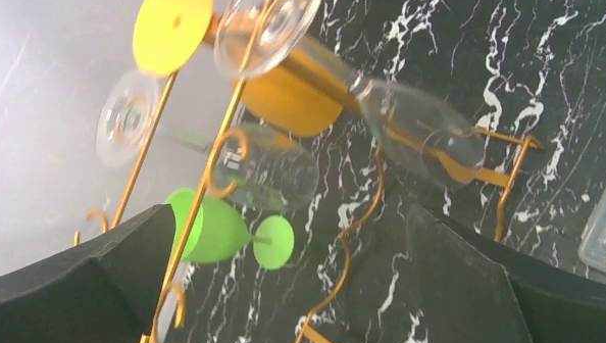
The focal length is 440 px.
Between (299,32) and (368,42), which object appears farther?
(368,42)

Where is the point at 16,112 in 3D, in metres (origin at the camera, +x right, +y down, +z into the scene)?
(-0.367, -0.075, 0.554)

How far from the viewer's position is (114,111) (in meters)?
0.296

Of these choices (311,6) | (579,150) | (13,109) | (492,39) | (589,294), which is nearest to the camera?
(589,294)

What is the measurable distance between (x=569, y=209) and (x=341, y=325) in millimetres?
277

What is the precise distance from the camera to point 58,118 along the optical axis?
1.938 feet

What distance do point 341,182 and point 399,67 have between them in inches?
6.53

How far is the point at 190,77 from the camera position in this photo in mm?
719

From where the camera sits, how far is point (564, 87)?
44.3cm

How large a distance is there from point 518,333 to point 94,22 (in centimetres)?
65.2

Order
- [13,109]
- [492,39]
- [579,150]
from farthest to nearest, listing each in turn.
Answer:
[13,109], [492,39], [579,150]

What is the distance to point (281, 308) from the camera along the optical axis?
0.593m

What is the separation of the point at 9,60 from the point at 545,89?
62.1 centimetres

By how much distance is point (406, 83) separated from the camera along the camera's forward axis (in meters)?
0.556

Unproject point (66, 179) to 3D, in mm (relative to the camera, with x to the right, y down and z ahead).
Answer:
(-334, 11, 618)

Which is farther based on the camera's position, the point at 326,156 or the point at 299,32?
the point at 326,156

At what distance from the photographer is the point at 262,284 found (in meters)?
0.624

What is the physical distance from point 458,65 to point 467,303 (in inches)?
18.62

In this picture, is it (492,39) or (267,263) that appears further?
(267,263)

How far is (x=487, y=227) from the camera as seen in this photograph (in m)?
0.457

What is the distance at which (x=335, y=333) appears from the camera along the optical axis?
1.756 feet

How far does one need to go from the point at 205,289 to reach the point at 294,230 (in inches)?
7.51

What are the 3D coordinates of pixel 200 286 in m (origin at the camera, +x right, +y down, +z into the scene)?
(-0.162, 0.180, 0.699)
